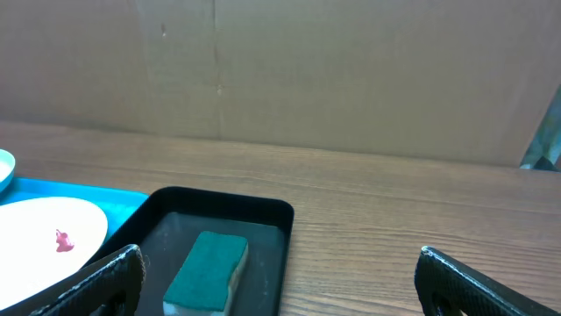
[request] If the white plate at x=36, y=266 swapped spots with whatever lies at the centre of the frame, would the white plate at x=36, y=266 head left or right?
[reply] Right.
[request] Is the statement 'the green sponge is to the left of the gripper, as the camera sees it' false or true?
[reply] True.
